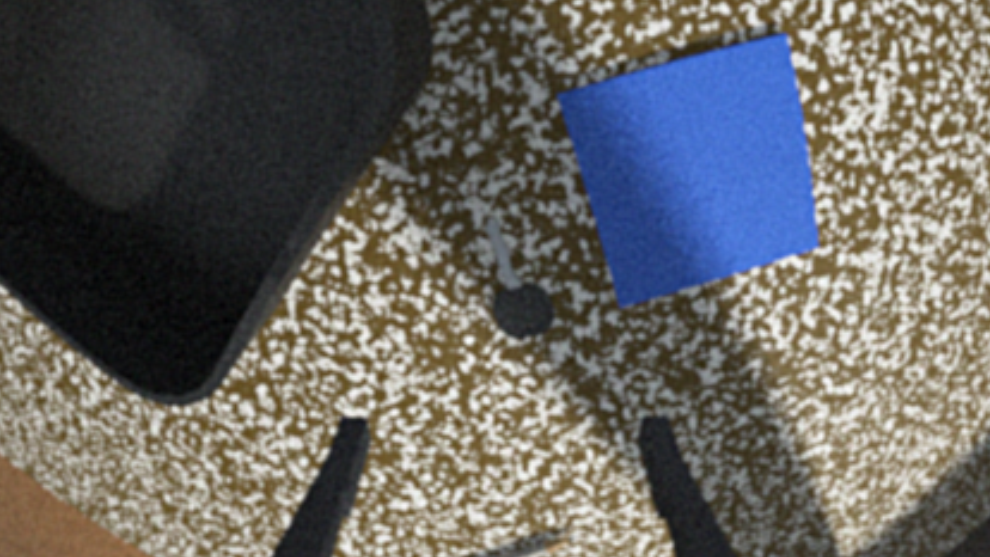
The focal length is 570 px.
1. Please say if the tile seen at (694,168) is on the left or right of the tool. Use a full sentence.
Relative to the gripper, the tile seen at (694,168) is on the right.
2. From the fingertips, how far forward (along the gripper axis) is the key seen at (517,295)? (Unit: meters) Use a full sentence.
Along the tool axis, the key seen at (517,295) sits beyond the tool tip by 0.091 meters.
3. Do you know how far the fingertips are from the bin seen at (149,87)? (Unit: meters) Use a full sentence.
The distance separating the bin seen at (149,87) from the fingertips is 0.198 meters.
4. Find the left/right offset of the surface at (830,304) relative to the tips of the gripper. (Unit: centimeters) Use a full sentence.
Relative to the jaws, the side-to-side position of the surface at (830,304) is 15.4 centimeters right.
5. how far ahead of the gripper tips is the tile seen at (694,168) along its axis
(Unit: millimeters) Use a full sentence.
The tile seen at (694,168) lies ahead of the gripper tips, along the gripper axis, by 86 millimeters.
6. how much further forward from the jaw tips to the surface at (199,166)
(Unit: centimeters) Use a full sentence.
Moving straight along its axis, the tool tip reaches the level of the surface at (199,166) after 9.4 centimeters.
